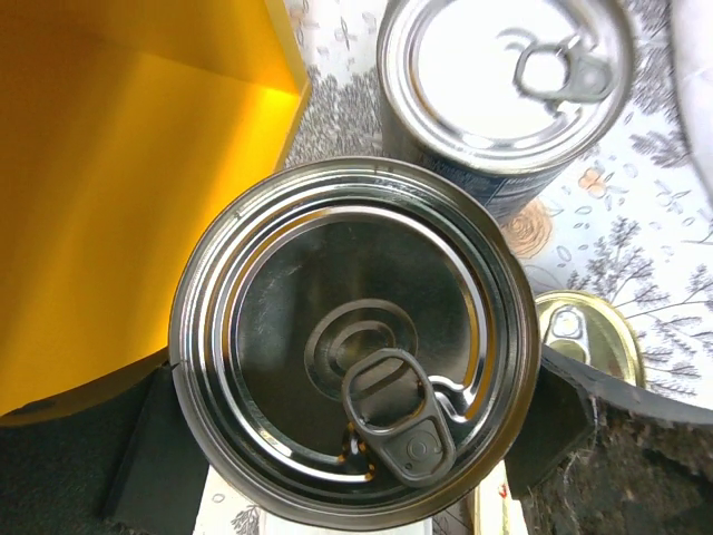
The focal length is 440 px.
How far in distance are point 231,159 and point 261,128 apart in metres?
0.026

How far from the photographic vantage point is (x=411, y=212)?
0.101m

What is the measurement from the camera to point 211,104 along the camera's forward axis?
25.9cm

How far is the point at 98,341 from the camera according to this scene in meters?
0.244

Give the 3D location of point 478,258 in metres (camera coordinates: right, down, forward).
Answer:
(0.027, -0.003, 0.099)

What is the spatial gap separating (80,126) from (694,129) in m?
0.356

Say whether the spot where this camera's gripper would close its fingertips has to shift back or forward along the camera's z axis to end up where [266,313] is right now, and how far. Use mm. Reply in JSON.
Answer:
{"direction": "back", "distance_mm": 48}

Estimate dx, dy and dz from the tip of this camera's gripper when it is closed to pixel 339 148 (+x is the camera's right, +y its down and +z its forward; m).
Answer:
(-0.012, -0.092, 0.111)

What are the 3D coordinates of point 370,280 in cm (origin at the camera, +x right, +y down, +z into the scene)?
(0.2, 0.2, 10.2)

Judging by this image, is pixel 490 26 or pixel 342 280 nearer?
pixel 342 280

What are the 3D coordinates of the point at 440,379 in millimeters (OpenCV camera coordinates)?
(18, 24, 97)

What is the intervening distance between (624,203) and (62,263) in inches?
12.79

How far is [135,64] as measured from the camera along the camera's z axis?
0.264 meters

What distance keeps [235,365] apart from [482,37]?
0.134 m

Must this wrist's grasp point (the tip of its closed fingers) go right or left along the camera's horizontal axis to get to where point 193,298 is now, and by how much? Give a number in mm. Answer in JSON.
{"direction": "left", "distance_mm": 36}

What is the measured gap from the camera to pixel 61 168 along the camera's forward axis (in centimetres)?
25.8

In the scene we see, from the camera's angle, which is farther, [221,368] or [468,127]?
[468,127]

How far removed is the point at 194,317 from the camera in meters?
0.096

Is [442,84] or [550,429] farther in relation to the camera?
[442,84]

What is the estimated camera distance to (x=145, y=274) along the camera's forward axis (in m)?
0.248

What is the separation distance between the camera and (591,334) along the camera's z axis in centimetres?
19.6

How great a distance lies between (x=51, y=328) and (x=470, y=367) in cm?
25.1

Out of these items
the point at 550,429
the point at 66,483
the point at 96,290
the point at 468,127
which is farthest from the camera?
the point at 96,290

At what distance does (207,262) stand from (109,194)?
0.200m

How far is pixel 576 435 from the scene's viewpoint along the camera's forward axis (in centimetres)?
8.2

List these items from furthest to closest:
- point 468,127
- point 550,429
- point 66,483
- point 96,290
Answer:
point 96,290 > point 468,127 > point 550,429 > point 66,483

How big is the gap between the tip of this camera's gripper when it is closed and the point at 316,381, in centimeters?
5.1
